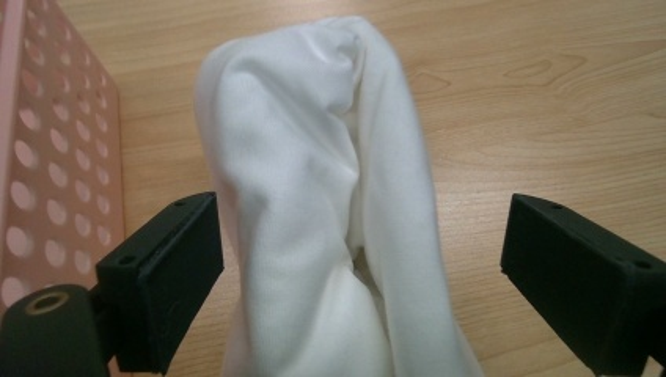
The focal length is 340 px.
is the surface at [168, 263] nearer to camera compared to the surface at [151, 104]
yes
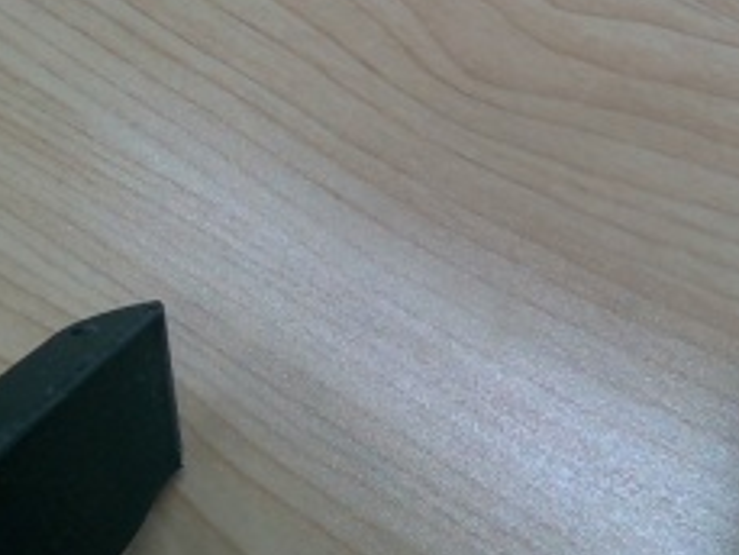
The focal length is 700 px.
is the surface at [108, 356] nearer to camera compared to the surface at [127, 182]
yes
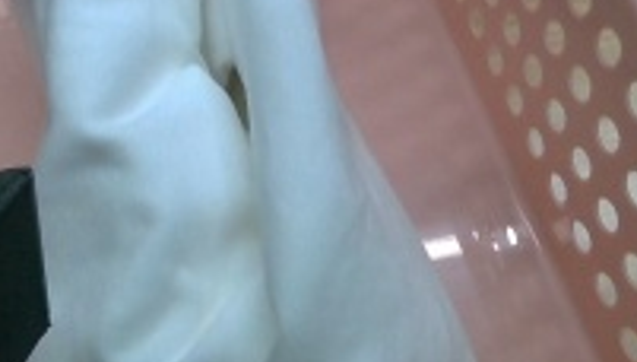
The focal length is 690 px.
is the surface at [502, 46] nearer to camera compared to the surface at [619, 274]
no
